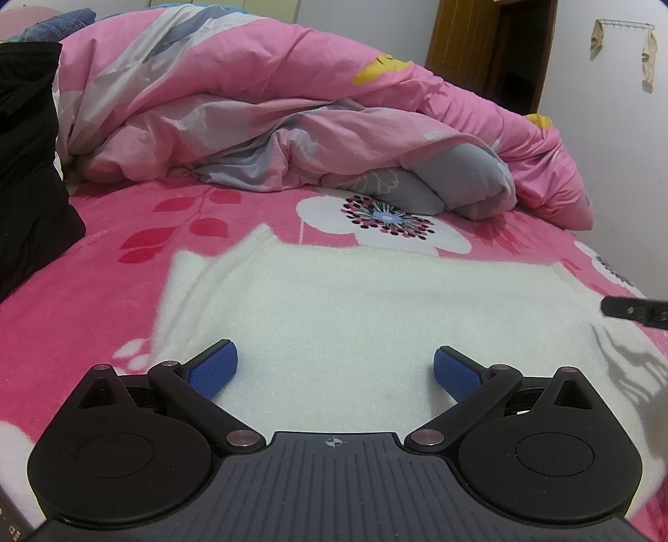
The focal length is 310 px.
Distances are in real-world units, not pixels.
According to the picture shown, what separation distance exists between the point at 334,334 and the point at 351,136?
0.335 metres

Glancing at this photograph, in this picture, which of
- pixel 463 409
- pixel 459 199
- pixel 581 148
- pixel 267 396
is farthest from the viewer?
pixel 581 148

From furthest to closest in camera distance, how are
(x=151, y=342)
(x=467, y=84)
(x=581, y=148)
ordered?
1. (x=467, y=84)
2. (x=581, y=148)
3. (x=151, y=342)

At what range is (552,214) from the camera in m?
0.660

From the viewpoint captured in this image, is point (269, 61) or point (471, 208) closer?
point (269, 61)

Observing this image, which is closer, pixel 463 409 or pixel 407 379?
pixel 463 409

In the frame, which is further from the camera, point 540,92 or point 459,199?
point 540,92

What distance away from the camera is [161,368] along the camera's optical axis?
0.090 metres

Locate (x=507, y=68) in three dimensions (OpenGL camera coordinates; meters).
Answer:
(1.433, 1.722, -1.879)

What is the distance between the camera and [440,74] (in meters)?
1.844

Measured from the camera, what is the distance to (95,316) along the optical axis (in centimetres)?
16.6

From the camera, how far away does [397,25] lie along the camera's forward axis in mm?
1808

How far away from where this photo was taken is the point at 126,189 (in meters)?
0.335

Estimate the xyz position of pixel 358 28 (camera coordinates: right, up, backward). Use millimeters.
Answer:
(184, 1893, -1839)

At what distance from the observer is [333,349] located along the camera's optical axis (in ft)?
0.511

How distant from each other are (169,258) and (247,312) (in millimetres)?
132

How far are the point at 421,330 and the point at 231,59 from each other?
1.294 ft

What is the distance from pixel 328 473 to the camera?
52 millimetres

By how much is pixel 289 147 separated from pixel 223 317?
1.085 feet

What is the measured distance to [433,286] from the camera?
22.9cm

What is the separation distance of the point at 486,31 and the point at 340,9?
3.981ft

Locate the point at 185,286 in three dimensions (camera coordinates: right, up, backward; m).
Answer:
(-0.087, -0.006, -0.170)

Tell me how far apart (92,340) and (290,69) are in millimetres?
413
